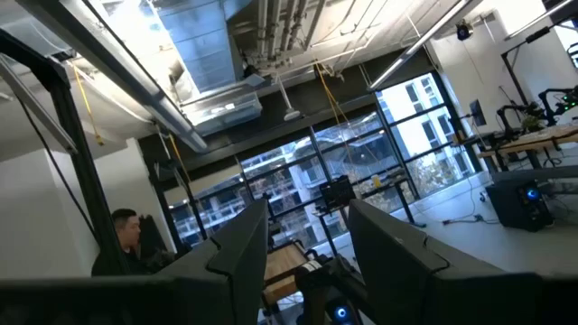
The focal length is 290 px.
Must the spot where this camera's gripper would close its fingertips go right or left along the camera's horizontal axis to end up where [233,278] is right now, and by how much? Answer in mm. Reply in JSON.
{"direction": "left", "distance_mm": 21}

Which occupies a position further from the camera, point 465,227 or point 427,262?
point 465,227

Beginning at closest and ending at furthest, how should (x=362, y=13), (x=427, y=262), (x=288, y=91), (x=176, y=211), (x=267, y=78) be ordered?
1. (x=427, y=262)
2. (x=362, y=13)
3. (x=267, y=78)
4. (x=176, y=211)
5. (x=288, y=91)

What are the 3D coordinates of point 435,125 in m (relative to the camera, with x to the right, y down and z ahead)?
(2.578, -0.613, 5.092)

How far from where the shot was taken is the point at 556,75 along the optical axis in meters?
3.602

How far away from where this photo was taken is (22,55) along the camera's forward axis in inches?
25.48

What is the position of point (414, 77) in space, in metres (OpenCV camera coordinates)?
(2.212, -1.458, 5.081)

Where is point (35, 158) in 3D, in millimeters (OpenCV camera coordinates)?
(-2945, -31, 3402)

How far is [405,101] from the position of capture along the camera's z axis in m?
5.160

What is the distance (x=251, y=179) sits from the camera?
16.081ft

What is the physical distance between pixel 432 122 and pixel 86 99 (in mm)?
5107

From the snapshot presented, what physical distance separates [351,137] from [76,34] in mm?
4277

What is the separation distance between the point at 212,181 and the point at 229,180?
28.2cm

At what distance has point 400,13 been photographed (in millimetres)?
3797

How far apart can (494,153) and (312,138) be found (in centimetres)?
260.9

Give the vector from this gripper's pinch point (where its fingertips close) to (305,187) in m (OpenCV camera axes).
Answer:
(0.292, 0.417, 4.808)

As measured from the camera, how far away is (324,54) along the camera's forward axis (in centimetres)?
425.9

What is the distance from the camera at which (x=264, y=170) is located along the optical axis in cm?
493.7

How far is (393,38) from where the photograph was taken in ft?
14.893

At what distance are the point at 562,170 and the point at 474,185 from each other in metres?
1.886

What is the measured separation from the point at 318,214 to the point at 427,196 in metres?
1.873

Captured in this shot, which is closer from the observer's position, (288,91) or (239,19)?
(239,19)

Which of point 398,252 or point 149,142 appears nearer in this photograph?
point 398,252

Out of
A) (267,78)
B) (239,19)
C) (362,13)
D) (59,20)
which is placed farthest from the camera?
(267,78)

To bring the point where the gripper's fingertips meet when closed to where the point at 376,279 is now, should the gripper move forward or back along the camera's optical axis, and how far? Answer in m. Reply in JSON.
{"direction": "back", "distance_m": 0.024}

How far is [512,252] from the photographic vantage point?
278.4cm

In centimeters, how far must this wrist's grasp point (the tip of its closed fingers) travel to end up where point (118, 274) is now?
74.1
